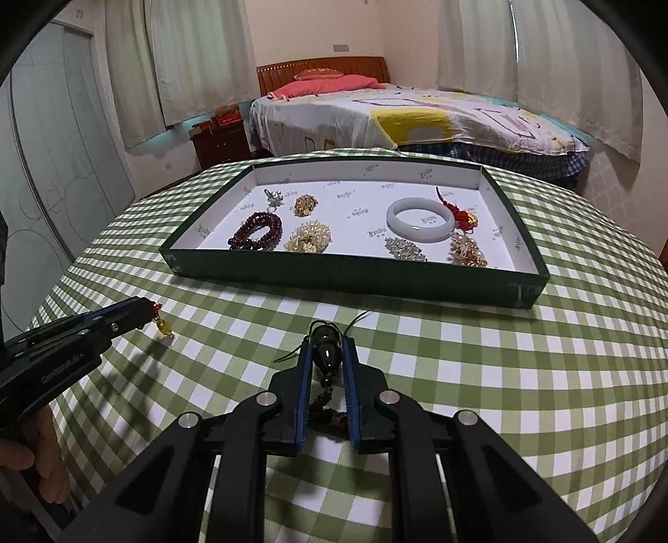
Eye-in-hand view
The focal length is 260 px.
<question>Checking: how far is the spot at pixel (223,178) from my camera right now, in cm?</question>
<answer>Depth: 42.3 centimeters.</answer>
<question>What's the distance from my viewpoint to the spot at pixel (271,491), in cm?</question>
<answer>Around 9.7 centimeters.</answer>
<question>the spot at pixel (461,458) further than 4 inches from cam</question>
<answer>Nope.</answer>
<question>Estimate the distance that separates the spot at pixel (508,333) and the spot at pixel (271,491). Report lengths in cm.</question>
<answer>Roughly 17.3 centimeters in a straight line.</answer>
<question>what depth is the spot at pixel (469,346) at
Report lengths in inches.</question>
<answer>Approximately 5.6 inches.</answer>
